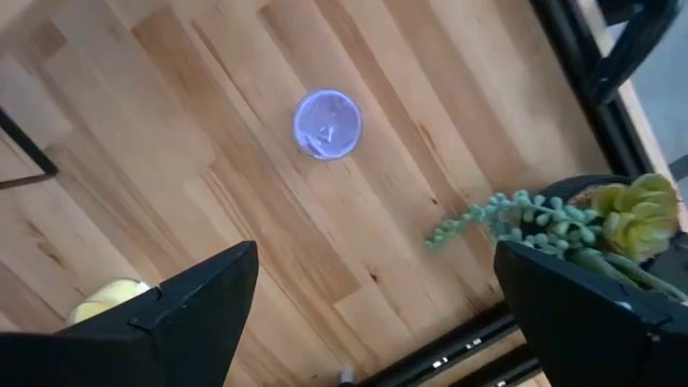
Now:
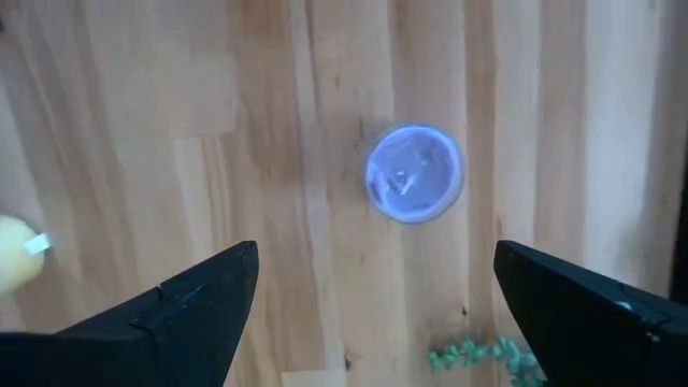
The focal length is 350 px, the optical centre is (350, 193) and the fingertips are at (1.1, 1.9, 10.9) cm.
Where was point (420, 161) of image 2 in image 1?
[330, 114]
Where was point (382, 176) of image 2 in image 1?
[311, 137]
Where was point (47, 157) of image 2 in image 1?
[119, 232]
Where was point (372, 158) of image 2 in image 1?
[297, 129]
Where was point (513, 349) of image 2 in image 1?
[478, 209]
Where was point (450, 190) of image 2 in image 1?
[359, 121]
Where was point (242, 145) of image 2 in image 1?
[225, 165]
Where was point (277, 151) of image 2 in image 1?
[248, 156]
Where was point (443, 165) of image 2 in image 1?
[346, 108]
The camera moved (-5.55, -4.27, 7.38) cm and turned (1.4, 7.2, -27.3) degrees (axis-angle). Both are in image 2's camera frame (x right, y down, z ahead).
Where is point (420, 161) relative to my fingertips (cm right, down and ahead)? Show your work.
Match in image 1: (330, 114)
Lens distortion: small
With the camera's turn undone = (330, 114) rotated by (-1.4, -7.2, 27.3) degrees = (324, 111)
Parallax in x = 324 − 420 = -96 px
Pixels from centre = 324 − 350 = -26 px
Depth = (focal length × move right − pixels from centre × move ahead) ÷ parallax = (350 × (-5.55) − (-26) × 7.38) ÷ (-96) = (-1942.5 − (-191.88)) ÷ (-96) = -1750.62 ÷ (-96) = 18.2 cm
Right of the camera = (x − centre x) × depth ÷ focal length = (420 − 350) × 18.2 ÷ 350 = 3.6 cm
Down from the camera = (y − centre y) × depth ÷ focal length = (161 − 193) × 18.2 ÷ 350 = -1.7 cm
Offset = (right, down, depth) − fingertips = (3.6, -1.7, 18.2) − (1.1, 1.9, 10.9) = (2.5, -3.6, 7.3) cm
Between the fingers? no
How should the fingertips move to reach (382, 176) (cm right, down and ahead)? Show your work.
Match in image 1: (311, 137)
Lens distortion: small
With the camera's turn undone = (311, 137) rotated by (-1.4, -7.2, 27.3) degrees = (296, 122)
Parallax in x = 296 − 382 = -86 px
Pixels from centre = 296 − 350 = -54 px
Depth = (focal length × move right − pixels from centre × move ahead) ÷ parallax = (350 × (-5.55) − (-54) × 7.38) ÷ (-86) = (-1942.5 − (-398.52)) ÷ (-86) = -1543.98 ÷ (-86) = 18.0 cm
Right of the camera = (x − centre x) × depth ÷ focal length = (382 − 350) × 18.0 ÷ 350 = 1.6 cm
Down from the camera = (y − centre y) × depth ÷ focal length = (176 − 193) × 18.0 ÷ 350 = -0.9 cm
Offset = (right, down, depth) − fingertips = (1.6, -0.9, 18.0) − (1.1, 1.9, 10.9) = (0.5, -2.8, 7.1) cm
Between the fingers? no
